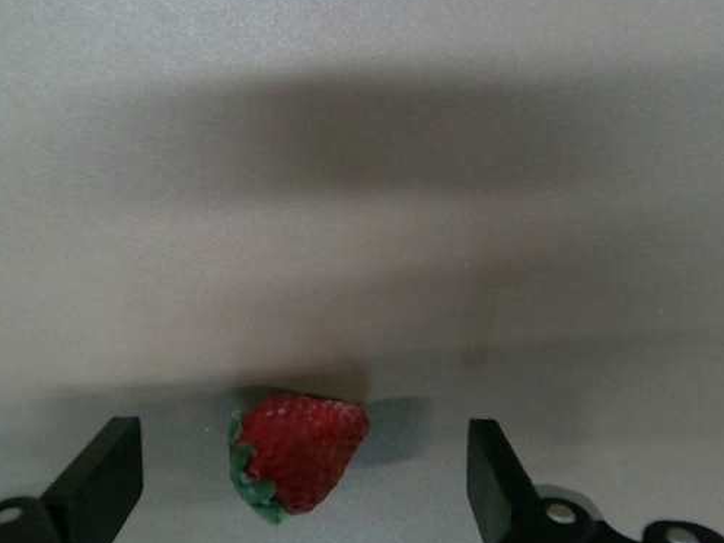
**What's the strawberry at (297, 453)'s width?
(1) 0.147 metres
(2) 0.069 metres
(3) 0.032 metres**
(3) 0.032 metres

